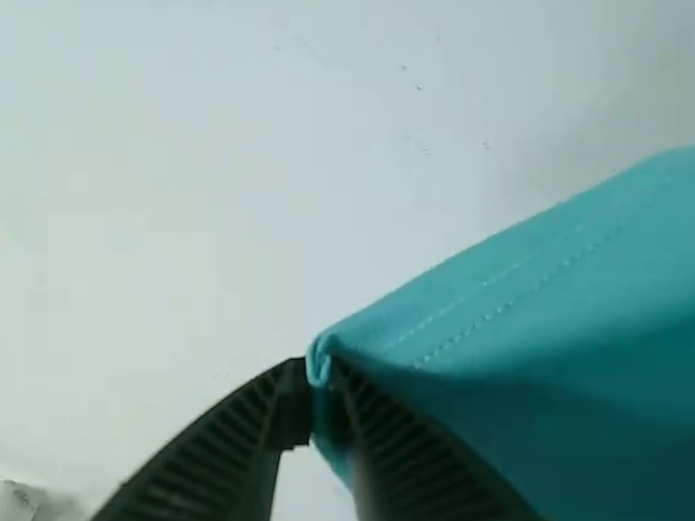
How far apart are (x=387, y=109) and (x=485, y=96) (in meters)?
0.055

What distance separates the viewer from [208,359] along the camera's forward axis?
37.5 centimetres

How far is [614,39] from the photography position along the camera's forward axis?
0.314 meters

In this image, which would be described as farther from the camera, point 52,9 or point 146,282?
point 146,282

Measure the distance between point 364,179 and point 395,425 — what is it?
9.45 inches

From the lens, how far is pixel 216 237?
1.112 ft

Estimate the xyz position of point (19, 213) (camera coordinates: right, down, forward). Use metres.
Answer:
(-0.183, -0.026, 0.322)

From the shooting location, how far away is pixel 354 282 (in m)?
0.360

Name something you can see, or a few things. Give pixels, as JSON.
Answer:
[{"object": "teal shirt", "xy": [578, 388]}]

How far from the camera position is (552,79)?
32.1 centimetres

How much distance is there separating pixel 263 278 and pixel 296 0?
0.514 feet

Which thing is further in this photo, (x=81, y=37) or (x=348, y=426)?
(x=81, y=37)

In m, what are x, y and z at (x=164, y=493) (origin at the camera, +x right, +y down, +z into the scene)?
(-0.028, 0.036, 0.087)

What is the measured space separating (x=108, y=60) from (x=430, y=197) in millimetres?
187

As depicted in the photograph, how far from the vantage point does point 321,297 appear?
0.363 m

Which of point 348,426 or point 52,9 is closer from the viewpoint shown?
point 348,426

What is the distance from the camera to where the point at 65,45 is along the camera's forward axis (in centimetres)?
28.6

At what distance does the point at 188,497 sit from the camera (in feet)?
0.285
